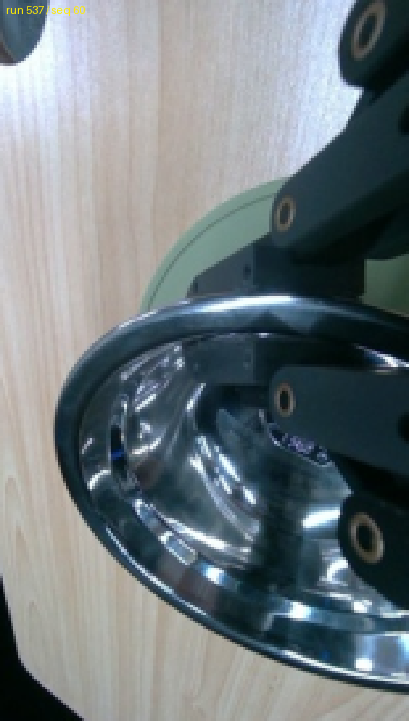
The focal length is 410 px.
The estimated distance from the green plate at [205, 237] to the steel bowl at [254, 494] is 4 inches.
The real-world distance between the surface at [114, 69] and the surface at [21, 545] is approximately 12 inches.
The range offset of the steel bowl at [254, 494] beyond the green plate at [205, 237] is 1 inch.
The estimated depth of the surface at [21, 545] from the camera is 12 inches.
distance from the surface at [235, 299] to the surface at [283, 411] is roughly 1 inch
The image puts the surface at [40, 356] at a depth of 8 inches.
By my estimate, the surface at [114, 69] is 5 inches from the camera.
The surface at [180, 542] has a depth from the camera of 7 inches.
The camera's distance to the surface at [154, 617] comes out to 10 inches.
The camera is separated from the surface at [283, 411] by 3 inches.
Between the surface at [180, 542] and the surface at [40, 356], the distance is 5 inches.
